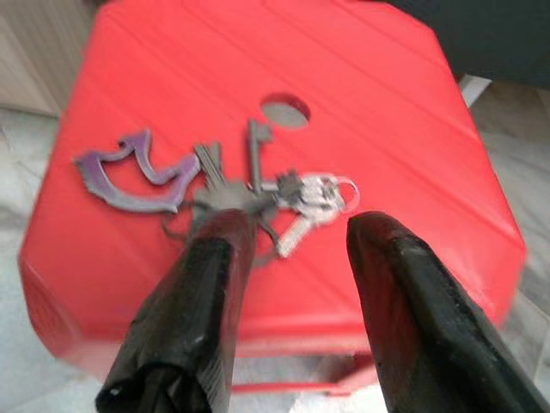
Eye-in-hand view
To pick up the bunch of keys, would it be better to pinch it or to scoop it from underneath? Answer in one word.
Pinch

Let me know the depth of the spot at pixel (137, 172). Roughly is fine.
18 cm

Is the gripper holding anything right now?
No, its two black fingers are open with nothing held between them.

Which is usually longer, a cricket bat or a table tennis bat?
A cricket bat

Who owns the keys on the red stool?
The photo can't tell us who owns them.

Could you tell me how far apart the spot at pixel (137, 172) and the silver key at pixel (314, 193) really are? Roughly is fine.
9 cm

